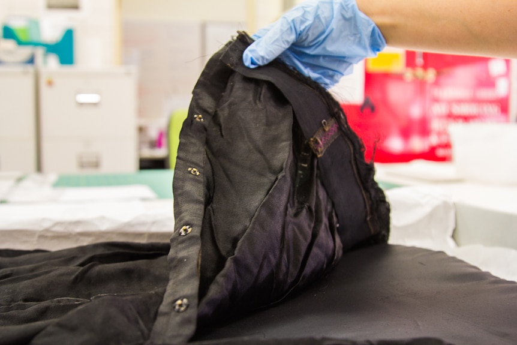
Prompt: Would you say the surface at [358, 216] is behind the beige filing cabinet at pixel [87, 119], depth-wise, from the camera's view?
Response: no

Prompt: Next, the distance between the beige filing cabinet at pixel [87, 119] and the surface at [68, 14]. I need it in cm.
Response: ~70.8 cm

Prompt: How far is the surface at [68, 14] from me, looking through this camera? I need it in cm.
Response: ~358.6 cm

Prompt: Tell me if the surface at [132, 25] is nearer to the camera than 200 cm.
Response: no

